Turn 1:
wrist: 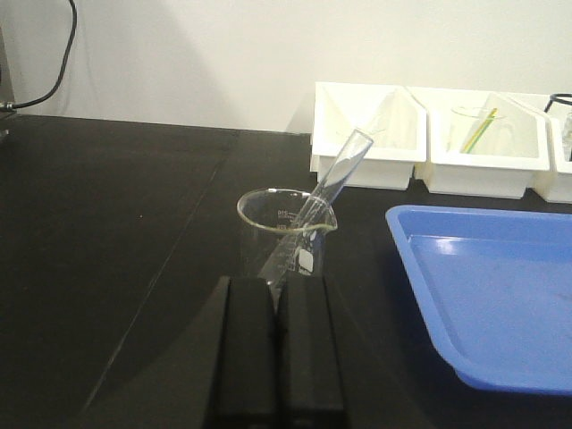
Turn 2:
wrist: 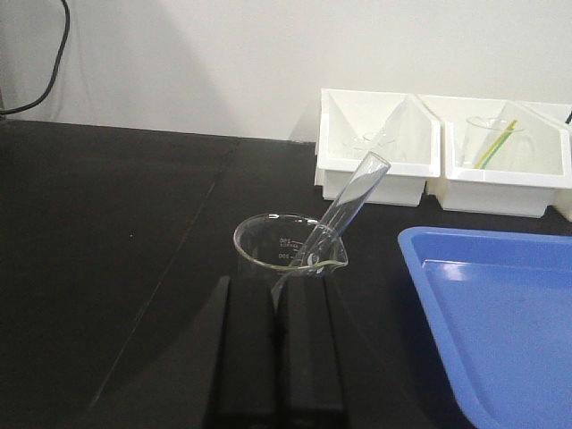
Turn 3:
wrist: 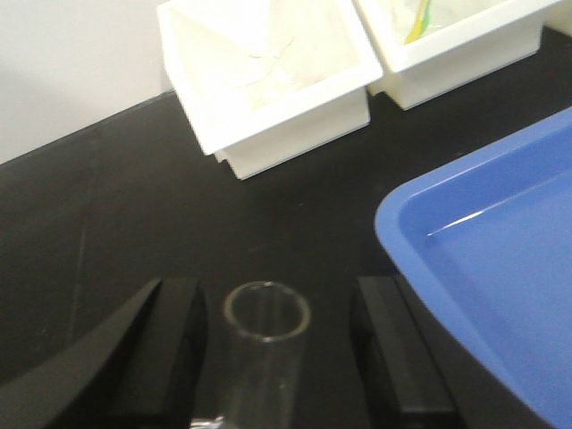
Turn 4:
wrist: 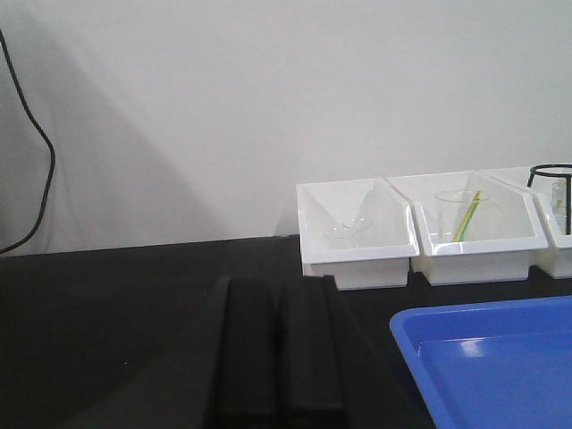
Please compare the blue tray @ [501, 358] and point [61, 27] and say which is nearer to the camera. blue tray @ [501, 358]
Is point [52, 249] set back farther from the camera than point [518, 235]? yep
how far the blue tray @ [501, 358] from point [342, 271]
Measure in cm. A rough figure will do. 21
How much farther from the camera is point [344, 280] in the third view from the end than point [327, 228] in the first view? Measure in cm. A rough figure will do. 10
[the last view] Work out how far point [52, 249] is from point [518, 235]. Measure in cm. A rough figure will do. 83
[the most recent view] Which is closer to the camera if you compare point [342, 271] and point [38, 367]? point [38, 367]
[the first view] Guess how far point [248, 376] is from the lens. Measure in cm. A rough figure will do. 8
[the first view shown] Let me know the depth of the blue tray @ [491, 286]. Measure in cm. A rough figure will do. 42
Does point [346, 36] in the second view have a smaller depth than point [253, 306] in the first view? nope
